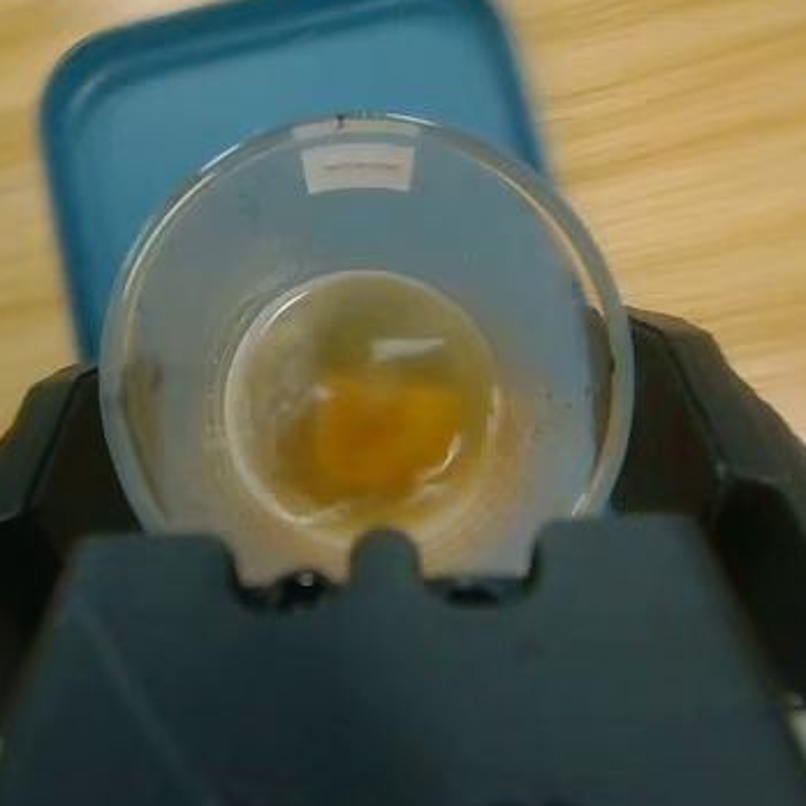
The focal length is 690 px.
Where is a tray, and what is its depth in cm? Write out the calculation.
Location: (283, 54)
Endpoints: (54, 213), (504, 24)
Apparent span = √((504 - 54)² + (213 - 24)²) = 488 px
Actual span ≈ 17.2 cm
Depth = focal length · actual span / apparent span = 690 · 17.2 / 488 = 24.3 cm
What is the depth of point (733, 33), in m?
0.238
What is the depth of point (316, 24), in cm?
24.8
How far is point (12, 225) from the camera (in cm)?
25.3
